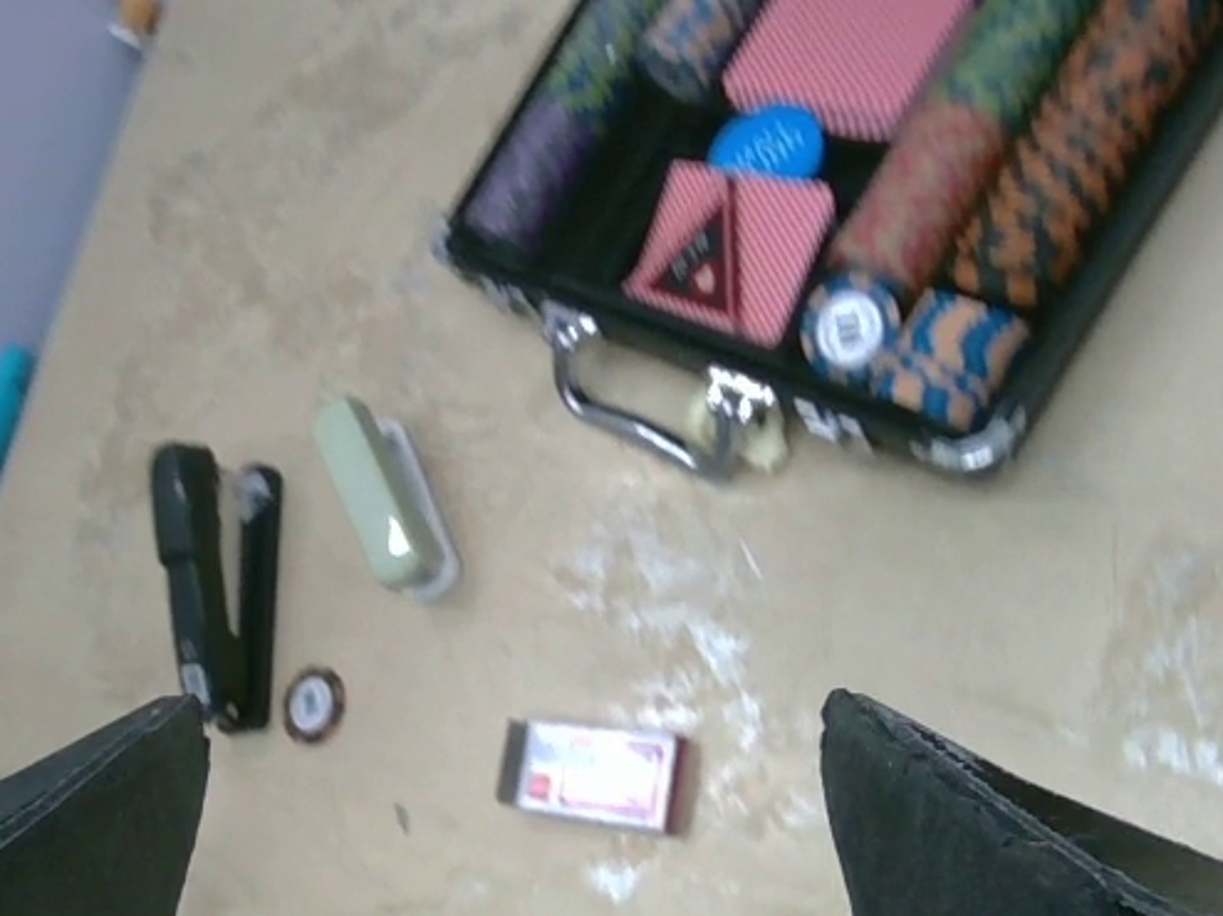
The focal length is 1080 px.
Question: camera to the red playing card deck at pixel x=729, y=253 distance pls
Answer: ~45.2 centimetres

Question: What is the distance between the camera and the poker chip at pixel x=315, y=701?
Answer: ~53.8 centimetres

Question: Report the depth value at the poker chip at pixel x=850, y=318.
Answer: ~41.2 centimetres

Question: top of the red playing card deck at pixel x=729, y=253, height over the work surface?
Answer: ~3.2 centimetres

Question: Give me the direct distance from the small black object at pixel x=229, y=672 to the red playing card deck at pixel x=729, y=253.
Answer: ~31.2 centimetres

